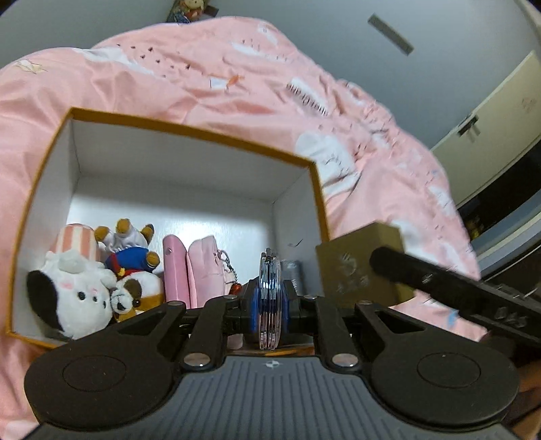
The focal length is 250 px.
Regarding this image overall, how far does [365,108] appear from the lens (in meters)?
1.018

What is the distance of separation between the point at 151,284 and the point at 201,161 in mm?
155

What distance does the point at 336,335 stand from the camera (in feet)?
0.238

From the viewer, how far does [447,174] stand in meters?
2.010

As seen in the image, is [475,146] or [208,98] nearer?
[208,98]

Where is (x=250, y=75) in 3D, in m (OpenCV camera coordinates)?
(-0.060, -0.400, 0.588)

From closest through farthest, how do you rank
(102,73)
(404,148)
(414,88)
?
(102,73), (404,148), (414,88)

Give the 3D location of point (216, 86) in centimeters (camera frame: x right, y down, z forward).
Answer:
(-12.3, -30.9, 49.0)

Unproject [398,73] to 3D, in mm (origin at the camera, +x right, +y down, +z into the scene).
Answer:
(1049, -1265, 1620)

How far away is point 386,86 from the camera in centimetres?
172.9

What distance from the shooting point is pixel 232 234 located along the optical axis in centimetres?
34.2

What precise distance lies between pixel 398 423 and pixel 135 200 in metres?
0.335

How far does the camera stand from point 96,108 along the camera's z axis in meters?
0.260

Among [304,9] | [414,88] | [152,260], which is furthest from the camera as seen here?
[414,88]

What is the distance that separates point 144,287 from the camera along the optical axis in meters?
0.208

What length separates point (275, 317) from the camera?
133mm

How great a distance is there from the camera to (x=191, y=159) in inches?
11.20

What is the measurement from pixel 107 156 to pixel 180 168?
9.6 centimetres

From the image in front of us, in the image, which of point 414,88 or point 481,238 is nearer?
point 414,88

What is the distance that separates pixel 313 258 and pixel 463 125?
91.99 inches

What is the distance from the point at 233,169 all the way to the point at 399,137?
1162 millimetres

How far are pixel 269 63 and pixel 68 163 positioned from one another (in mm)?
650

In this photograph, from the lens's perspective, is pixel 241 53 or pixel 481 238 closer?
pixel 241 53
